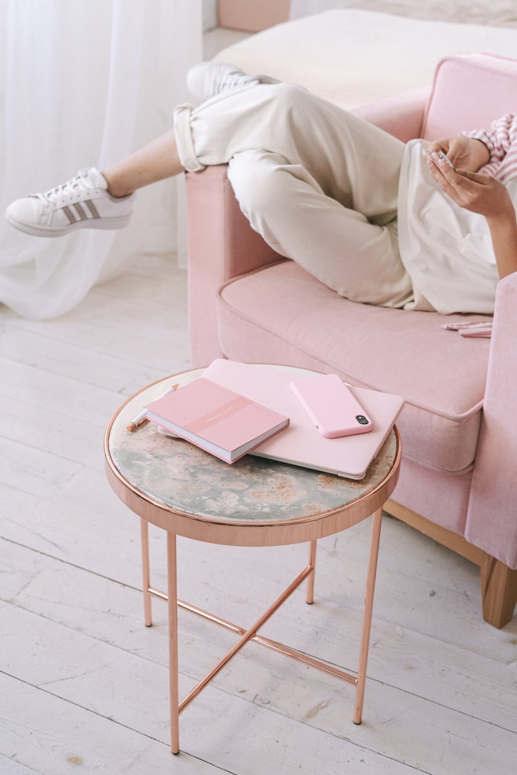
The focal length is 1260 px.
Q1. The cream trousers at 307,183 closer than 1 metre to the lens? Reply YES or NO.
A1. NO

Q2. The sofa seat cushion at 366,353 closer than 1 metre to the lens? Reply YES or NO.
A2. NO

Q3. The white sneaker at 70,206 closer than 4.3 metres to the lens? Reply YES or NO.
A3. YES

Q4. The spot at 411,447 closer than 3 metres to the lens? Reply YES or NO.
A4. YES

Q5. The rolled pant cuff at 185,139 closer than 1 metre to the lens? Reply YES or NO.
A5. NO

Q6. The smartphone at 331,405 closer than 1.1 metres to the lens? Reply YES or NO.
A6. NO

